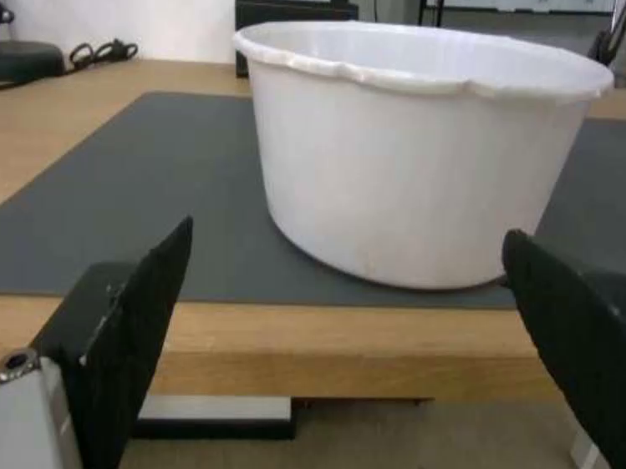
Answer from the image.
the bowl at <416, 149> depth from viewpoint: 7.4 inches
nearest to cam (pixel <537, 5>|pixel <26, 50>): pixel <26, 50>
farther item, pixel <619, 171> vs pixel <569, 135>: pixel <619, 171>
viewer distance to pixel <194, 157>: 14.9 inches
